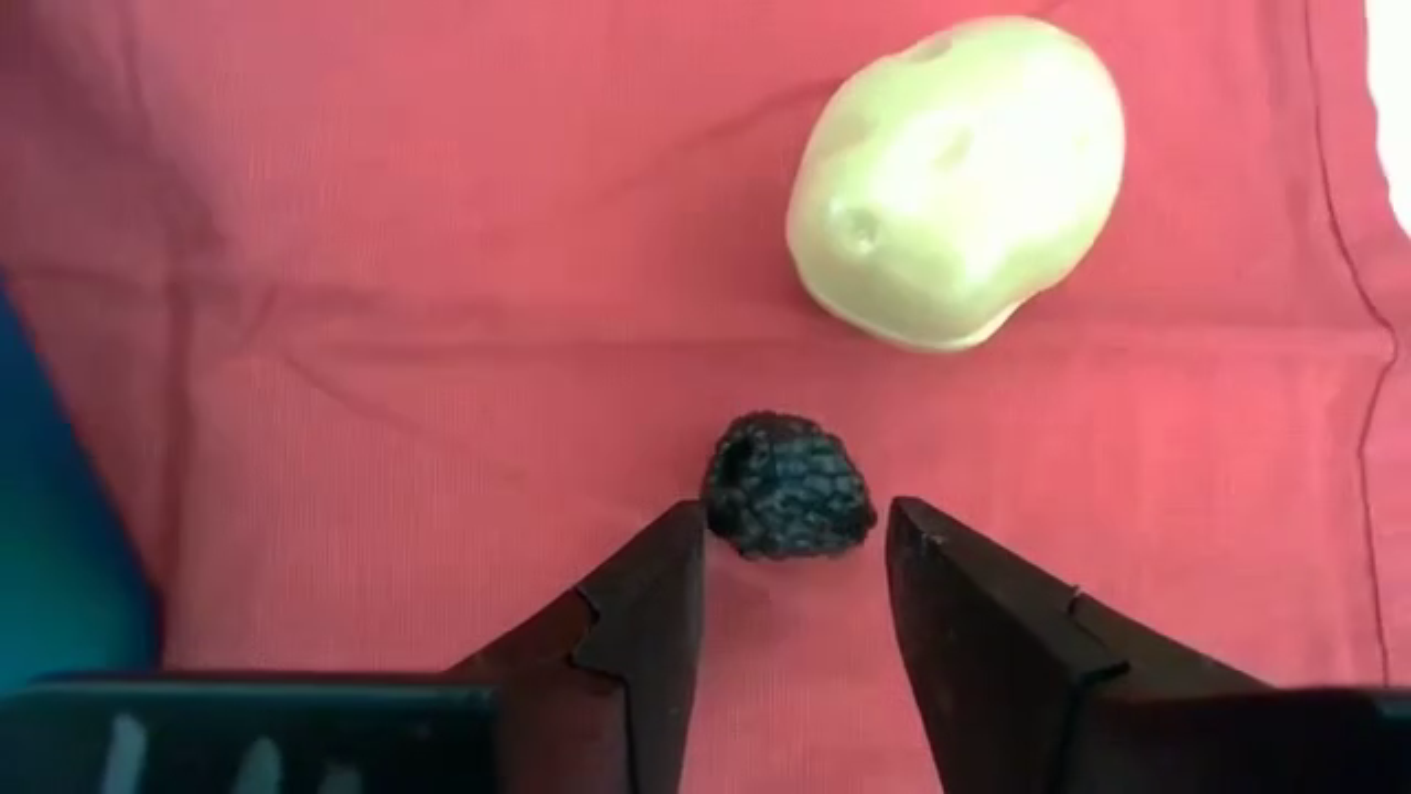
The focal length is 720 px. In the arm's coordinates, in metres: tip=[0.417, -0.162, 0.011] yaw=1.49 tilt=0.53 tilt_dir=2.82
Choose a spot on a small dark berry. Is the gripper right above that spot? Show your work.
Small dark berry: at (788, 486)
Spot straight below the gripper: (778, 529)
Error right in the image ≈ -0.001 m
Error up in the image ≈ 0.007 m
Image right, in the arm's axes = (cos(yaw), sin(yaw)) = (cos(1.49), sin(1.49)) = (0.081, 0.997)
Image up, in the arm's axes = (-sin(yaw), cos(yaw)) = (-0.997, 0.081)
Move = error right · image right + error up · image up = -0.001 · (0.081, 0.997) + 0.007 · (-0.997, 0.081) = (-0.007, 0.000) m
Goal = tip + move = (0.417, -0.162) + (-0.007, 0.000) = (0.410, -0.162) m
Length of the move = √((-0.007)² + 0.000²) = 0.007 m
Lined up (within 0.02 m)? 0.007 < 0.02, so yes
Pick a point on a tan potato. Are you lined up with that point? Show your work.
Tan potato: at (960, 179)
Spot straight below the gripper: (778, 529)
Error right in the image ≈ 0.020 m
Error up in the image ≈ 0.047 m
Image right, in the arm's axes = (cos(yaw), sin(yaw)) = (cos(1.49), sin(1.49)) = (0.081, 0.997)
Image up, in the arm's axes = (-sin(yaw), cos(yaw)) = (-0.997, 0.081)
Move = error right · image right + error up · image up = 0.020 · (0.081, 0.997) + 0.047 · (-0.997, 0.081) = (-0.045, 0.024) m
Goal = tip + move = (0.417, -0.162) + (-0.045, 0.024) = (0.372, -0.138) m
Length of the move = √((-0.045)² + 0.024²) = 0.051 m
Lined up (within 0.02 m)? 0.051 ≥ 0.02, so no
